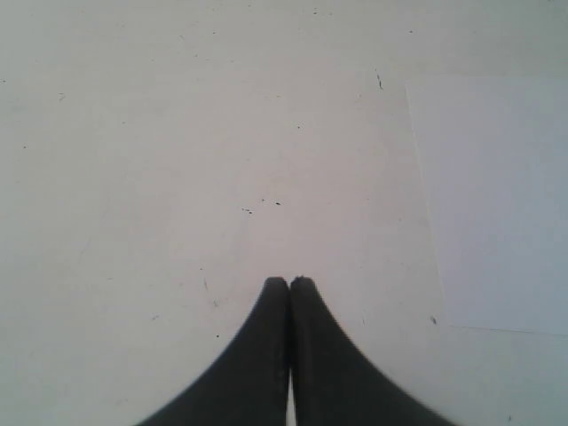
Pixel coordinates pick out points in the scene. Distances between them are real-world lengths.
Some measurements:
straight-line distance pixel [422, 351] to pixel [398, 36]: 32.7 cm
straight-line distance pixel [505, 349] to pixel [429, 327]: 4.0 cm
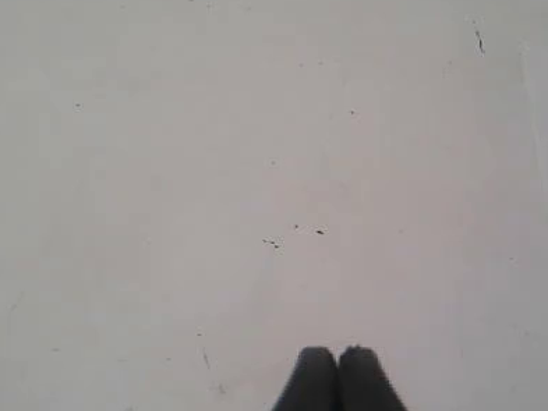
straight-line distance pixel [52, 153] to pixel [455, 400]: 23.0 cm
straight-line distance pixel [513, 394] to pixel [349, 333]: 6.6 cm
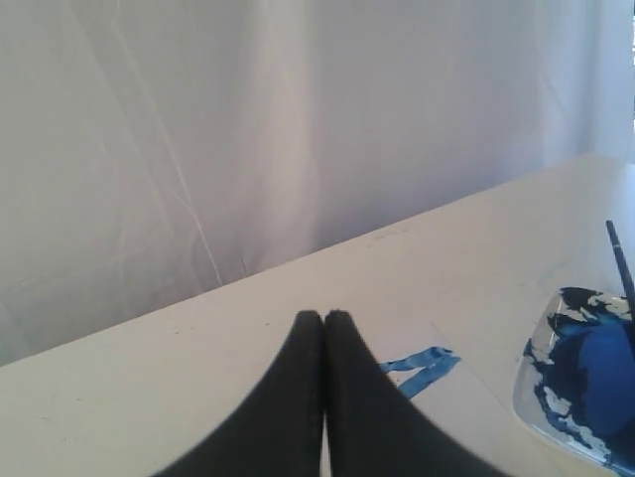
straight-line distance pixel [514, 280] to pixel [444, 412]: 25.4 cm
straight-line distance pixel [142, 455] to pixel [364, 337]: 28.4 cm
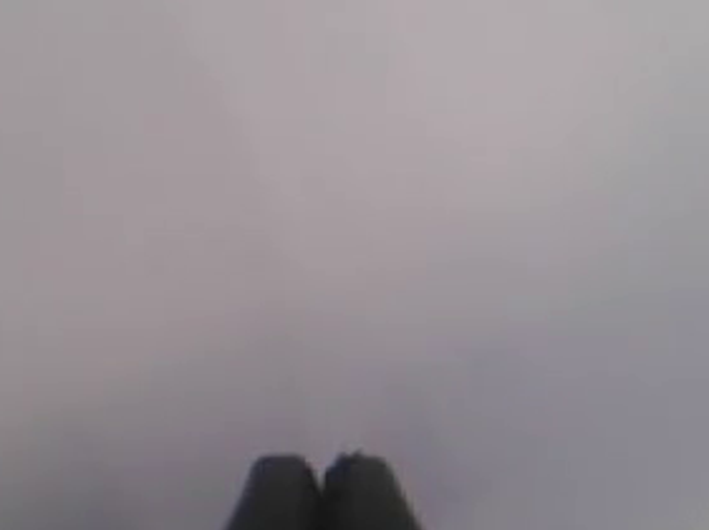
straight-line distance pixel [296, 8] to pixel [21, 400]: 5.3 cm
straight-line distance pixel [652, 379] to pixel [175, 46]: 7.9 cm
